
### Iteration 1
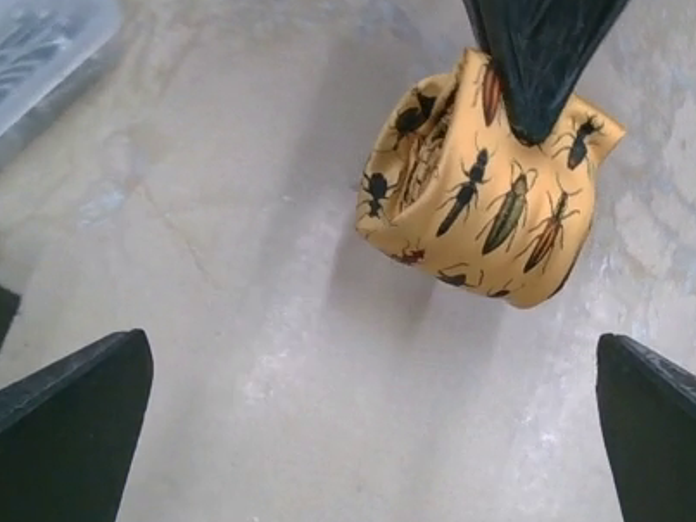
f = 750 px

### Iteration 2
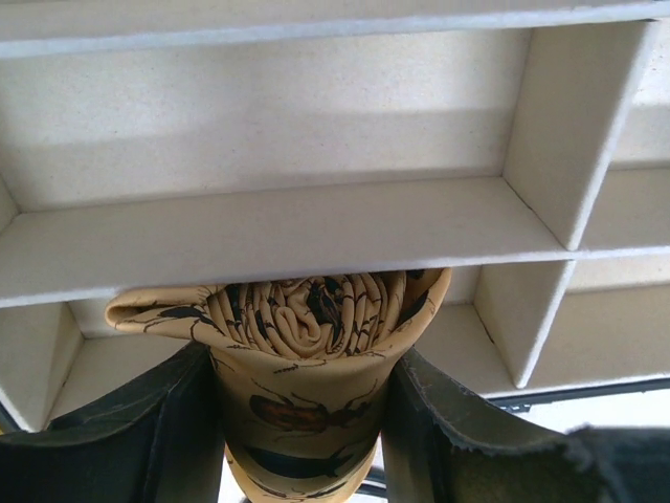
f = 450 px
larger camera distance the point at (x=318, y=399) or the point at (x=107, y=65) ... The point at (x=107, y=65).
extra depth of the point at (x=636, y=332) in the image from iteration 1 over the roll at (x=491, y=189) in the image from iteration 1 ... 112 mm.
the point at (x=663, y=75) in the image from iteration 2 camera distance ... 139 mm.
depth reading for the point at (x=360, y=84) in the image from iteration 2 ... 131 mm.
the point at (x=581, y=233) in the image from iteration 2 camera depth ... 117 mm.
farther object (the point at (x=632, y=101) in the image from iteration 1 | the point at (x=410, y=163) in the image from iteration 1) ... The point at (x=632, y=101) in the image from iteration 1.
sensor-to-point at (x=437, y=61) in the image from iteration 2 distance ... 129 mm.
